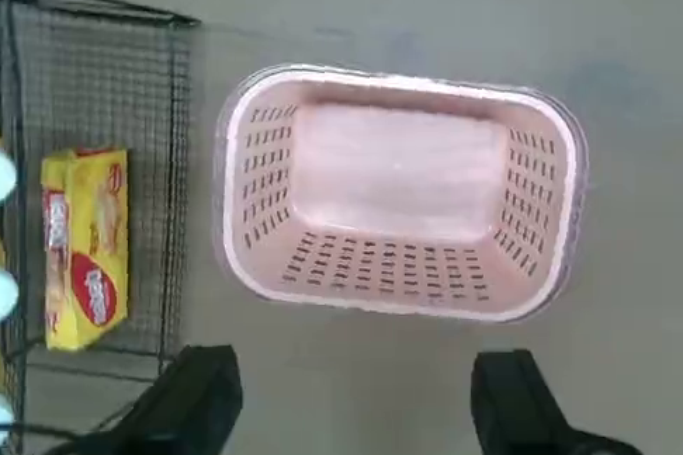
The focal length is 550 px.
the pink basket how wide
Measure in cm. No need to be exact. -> 20 cm
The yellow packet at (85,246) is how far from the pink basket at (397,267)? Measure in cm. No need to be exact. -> 32 cm
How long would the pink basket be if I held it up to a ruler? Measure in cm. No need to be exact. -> 30 cm
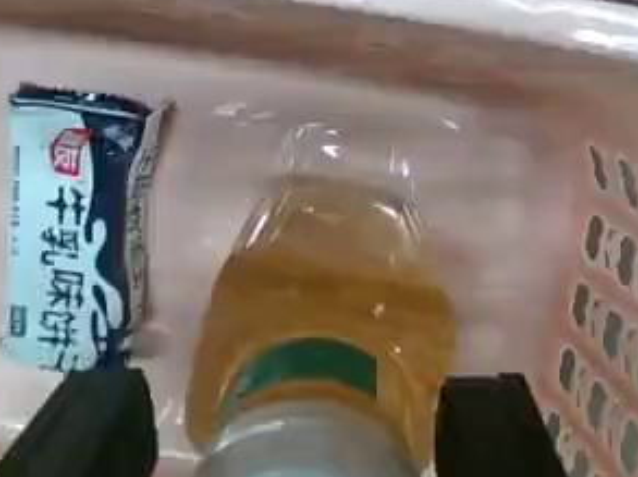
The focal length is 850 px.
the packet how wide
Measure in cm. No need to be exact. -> 4 cm
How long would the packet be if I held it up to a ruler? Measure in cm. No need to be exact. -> 9 cm
